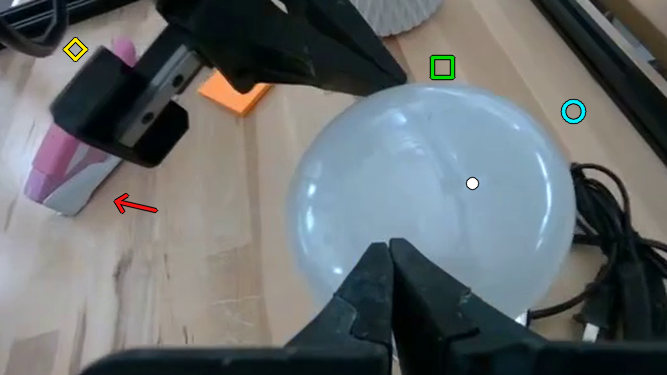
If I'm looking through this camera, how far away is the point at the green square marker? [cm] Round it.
38

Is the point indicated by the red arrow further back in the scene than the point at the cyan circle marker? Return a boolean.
True

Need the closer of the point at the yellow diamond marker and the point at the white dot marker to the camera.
point at the white dot marker

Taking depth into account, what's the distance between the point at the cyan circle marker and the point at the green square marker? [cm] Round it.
12

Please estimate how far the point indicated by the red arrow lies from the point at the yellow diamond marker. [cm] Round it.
32

